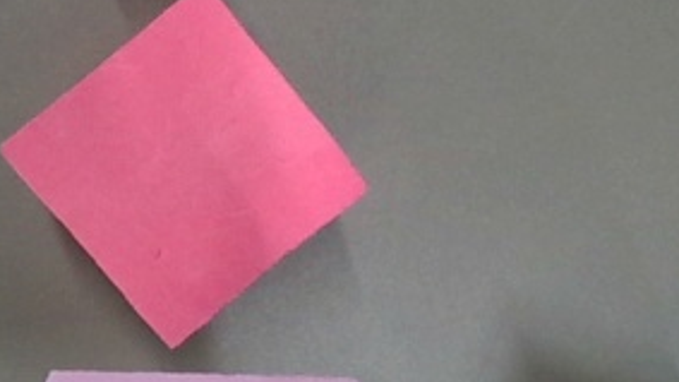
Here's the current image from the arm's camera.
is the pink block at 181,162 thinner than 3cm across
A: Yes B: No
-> B
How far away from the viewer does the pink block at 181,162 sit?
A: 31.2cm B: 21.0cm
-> B
